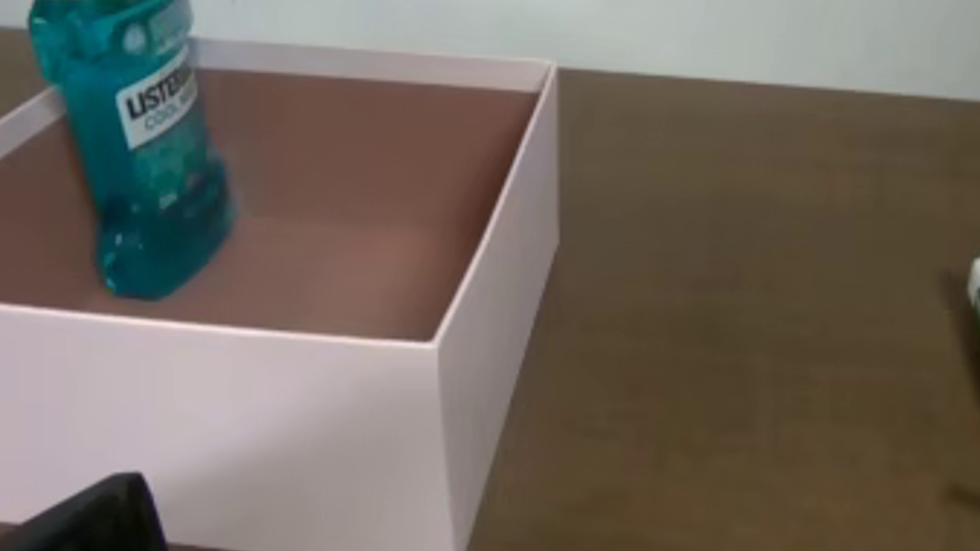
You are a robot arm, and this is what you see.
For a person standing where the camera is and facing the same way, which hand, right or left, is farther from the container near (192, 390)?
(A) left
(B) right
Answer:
B
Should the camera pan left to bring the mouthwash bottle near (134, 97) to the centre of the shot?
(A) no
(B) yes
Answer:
B
